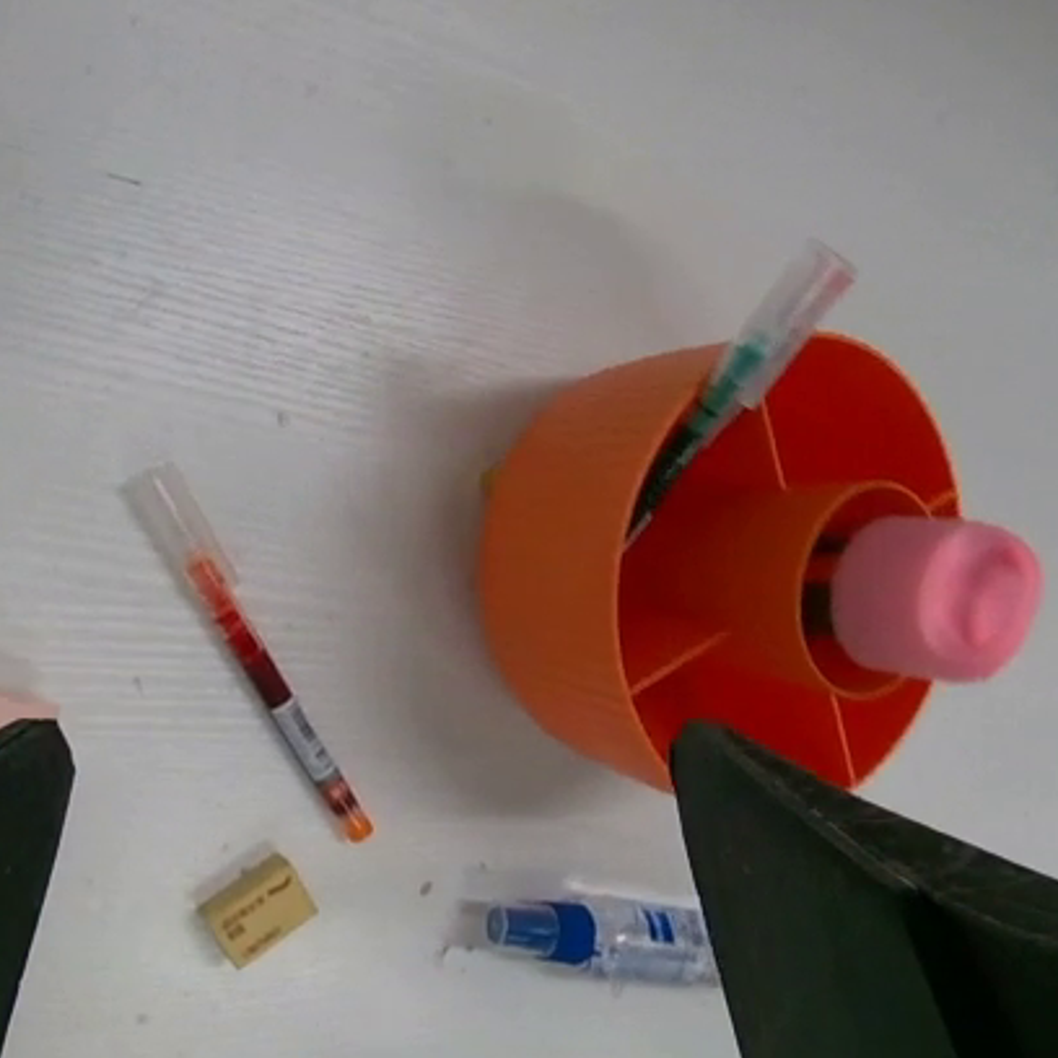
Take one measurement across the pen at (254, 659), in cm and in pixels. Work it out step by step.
True span ≈ 13.9 cm
Opposite edges: (146, 472), (360, 840)
Apparent span = √((360 − 146)² + (840 − 472)²) = 426 px
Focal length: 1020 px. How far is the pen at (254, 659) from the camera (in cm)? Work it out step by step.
Depth = focal length × true span ÷ apparent span = 1020 × 13.9 ÷ 426 = 33.3 cm
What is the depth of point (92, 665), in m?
0.30
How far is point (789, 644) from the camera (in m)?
0.27
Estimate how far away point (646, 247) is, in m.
0.38
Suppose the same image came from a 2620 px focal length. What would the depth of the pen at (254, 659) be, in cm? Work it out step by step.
Depth = focal length × true span ÷ apparent span = 2620 × 13.9 ÷ 426 = 85.5 cm
